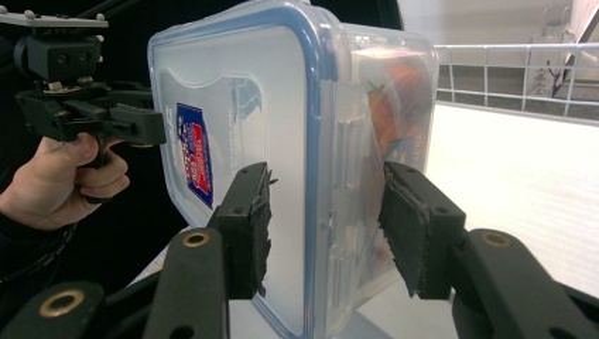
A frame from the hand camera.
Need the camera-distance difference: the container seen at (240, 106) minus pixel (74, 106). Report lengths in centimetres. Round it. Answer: -9 cm
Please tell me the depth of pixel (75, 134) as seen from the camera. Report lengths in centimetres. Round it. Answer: 22 cm
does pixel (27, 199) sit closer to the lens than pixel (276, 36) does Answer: no
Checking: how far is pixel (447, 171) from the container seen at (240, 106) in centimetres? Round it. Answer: 41 cm
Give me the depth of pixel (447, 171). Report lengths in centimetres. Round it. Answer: 46 cm
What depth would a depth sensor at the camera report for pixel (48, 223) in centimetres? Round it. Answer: 30 cm
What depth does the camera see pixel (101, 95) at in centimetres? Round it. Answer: 27 cm
